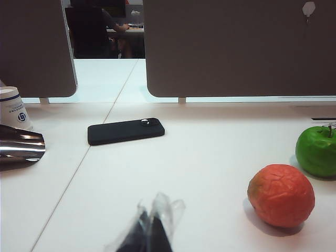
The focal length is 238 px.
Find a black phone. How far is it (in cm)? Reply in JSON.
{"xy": [126, 130], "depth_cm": 51.8}
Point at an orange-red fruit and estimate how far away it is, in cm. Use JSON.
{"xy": [282, 195], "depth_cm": 26.7}
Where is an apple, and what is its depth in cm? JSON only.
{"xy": [316, 150], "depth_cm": 36.6}
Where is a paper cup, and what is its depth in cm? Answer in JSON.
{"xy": [13, 109], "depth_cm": 50.2}
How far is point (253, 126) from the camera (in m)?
0.565
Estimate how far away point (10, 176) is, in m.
0.398
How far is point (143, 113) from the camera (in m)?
0.637
